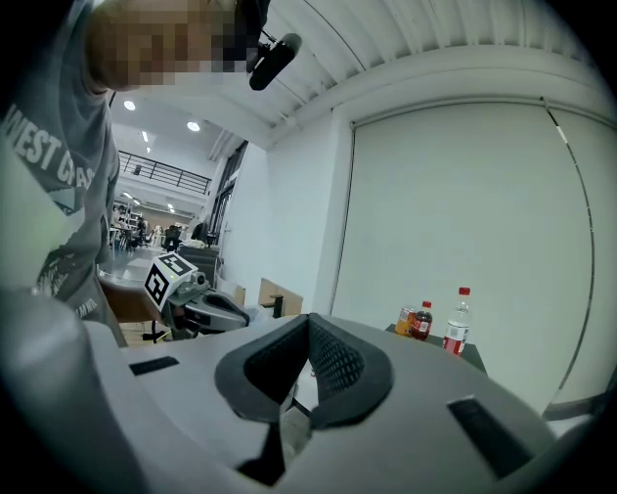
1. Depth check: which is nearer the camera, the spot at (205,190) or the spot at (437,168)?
spot at (437,168)
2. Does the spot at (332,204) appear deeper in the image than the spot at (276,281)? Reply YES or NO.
NO
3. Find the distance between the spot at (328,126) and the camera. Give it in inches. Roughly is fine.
45
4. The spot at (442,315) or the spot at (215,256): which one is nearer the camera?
spot at (442,315)
